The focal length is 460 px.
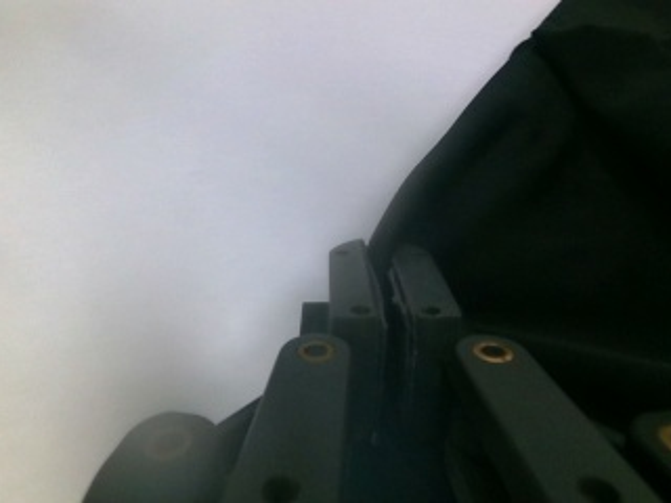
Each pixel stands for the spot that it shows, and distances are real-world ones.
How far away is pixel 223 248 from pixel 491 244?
0.072 meters

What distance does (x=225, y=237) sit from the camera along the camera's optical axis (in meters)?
0.128

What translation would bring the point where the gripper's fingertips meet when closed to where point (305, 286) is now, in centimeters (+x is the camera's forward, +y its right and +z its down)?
(0.9, -1.7, 0.3)

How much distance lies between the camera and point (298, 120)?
0.149m

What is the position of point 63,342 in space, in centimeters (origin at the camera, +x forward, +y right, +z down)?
(11.2, -6.7, 2.3)

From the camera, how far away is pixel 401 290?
86 mm

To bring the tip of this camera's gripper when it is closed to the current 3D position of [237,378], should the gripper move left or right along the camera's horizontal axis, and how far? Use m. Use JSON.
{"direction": "left", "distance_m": 0.032}

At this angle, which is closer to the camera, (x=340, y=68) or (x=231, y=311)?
(x=231, y=311)

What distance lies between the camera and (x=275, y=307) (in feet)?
0.388

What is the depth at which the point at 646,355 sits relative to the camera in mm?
99

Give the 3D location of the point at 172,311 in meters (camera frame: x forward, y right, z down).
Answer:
(0.117, -0.042, 0.015)

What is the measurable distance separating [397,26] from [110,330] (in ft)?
0.476

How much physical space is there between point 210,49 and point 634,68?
152 millimetres

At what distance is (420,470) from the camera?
0.076 m

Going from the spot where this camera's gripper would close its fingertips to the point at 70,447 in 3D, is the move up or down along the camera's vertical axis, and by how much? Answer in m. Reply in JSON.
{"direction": "down", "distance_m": 0.037}

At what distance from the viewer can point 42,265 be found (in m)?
0.121

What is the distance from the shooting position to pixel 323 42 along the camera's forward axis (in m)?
0.167

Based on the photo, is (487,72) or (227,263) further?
(487,72)

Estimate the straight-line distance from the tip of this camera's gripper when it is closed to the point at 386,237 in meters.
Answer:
0.011

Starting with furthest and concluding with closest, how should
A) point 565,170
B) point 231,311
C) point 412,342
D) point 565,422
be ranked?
point 565,170
point 231,311
point 412,342
point 565,422

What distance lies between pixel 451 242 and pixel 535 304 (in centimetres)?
2.5

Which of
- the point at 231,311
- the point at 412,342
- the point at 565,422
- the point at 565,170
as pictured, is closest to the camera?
the point at 565,422

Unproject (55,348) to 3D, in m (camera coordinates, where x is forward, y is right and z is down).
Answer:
(0.111, -0.069, 0.024)

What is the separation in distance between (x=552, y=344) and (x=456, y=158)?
6.1 cm

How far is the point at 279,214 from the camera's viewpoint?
0.132 m

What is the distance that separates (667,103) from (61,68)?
0.673 ft
